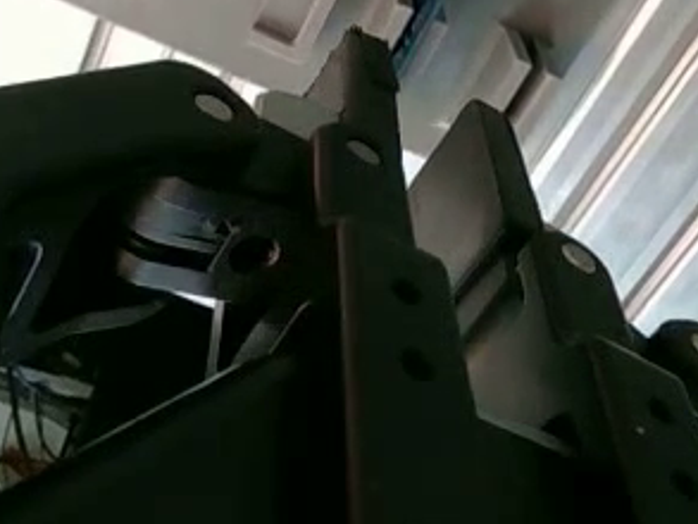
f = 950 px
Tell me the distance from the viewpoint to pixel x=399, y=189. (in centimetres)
~12.0 centimetres.

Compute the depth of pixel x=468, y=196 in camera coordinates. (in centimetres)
~15.0 centimetres.

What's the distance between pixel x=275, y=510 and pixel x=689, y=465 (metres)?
~0.042 metres.

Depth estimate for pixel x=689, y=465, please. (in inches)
~3.6 inches.

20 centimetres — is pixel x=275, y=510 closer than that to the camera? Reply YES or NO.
YES.

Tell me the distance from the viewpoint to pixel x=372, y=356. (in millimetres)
~85 millimetres.

